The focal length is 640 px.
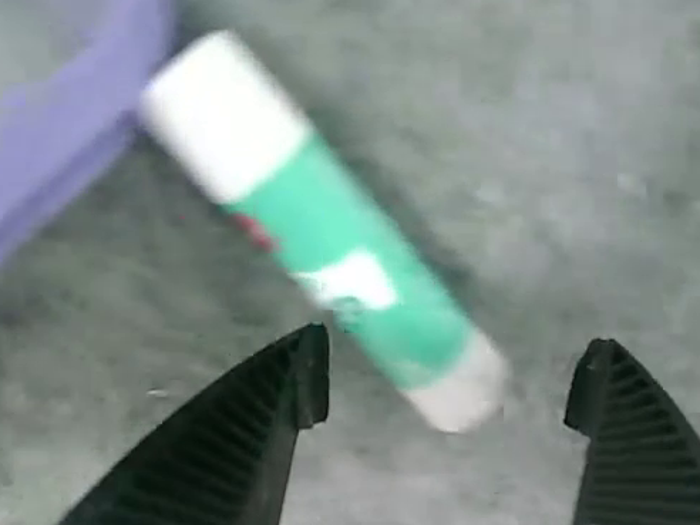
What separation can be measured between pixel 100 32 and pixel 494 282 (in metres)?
0.088

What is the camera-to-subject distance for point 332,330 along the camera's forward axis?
138mm

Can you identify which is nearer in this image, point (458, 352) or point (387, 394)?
point (458, 352)

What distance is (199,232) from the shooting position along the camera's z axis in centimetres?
12.8

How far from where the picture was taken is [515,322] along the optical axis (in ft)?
0.447

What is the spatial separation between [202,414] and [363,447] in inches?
2.31

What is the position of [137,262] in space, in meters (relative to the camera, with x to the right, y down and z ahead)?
(-0.042, 0.000, 0.131)

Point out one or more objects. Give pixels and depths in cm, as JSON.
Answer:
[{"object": "glue stick", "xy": [325, 235], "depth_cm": 10.9}]

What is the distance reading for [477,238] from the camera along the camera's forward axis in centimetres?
12.9

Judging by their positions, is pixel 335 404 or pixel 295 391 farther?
pixel 335 404

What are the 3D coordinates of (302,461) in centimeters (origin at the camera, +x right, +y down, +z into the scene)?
(-1.1, 4.6, 15.1)

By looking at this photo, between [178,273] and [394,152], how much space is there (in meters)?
0.050

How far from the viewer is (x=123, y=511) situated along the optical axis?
0.082 m

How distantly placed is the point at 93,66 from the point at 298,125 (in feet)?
0.109

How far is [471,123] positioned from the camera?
0.120m

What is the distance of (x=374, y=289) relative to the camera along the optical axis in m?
0.113

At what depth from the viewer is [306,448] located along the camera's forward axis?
150mm
